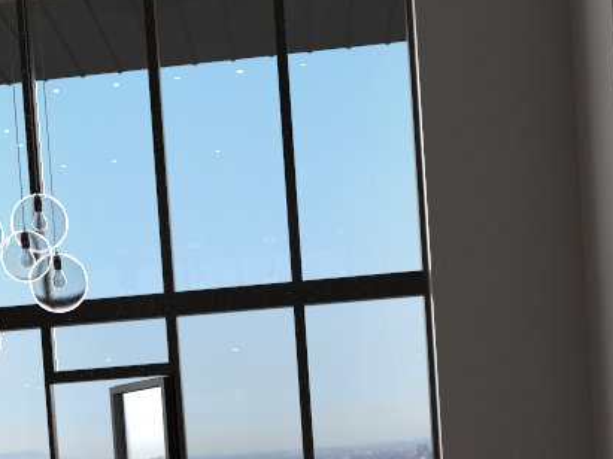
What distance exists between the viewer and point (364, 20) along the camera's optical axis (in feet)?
30.3

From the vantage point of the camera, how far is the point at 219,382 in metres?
8.83

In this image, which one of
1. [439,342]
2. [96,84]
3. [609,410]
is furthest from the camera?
[96,84]

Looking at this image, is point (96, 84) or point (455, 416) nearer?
point (455, 416)

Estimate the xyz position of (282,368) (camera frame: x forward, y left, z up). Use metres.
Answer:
(8.85, 0.15, -0.92)

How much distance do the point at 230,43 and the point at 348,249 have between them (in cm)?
158

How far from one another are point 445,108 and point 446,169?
39cm

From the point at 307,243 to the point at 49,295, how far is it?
385 centimetres

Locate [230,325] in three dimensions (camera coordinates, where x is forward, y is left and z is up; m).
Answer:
(8.90, 0.51, -0.63)

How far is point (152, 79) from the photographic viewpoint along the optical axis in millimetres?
9070

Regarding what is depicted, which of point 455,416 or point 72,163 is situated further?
point 72,163

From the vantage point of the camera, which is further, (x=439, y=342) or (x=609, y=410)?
(x=439, y=342)

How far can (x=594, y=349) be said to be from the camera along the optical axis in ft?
27.7

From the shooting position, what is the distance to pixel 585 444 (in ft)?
27.8

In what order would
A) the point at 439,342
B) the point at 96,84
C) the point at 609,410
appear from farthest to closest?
the point at 96,84 > the point at 439,342 > the point at 609,410

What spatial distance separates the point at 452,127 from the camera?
8829mm

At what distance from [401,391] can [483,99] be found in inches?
75.3

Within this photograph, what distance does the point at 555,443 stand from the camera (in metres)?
8.49

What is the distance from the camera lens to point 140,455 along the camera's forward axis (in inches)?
360

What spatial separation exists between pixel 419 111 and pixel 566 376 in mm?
1950

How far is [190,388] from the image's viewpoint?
883 cm

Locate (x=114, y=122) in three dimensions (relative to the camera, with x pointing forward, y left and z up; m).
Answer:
(9.13, 1.30, 0.71)

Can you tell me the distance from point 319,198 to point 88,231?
157 cm
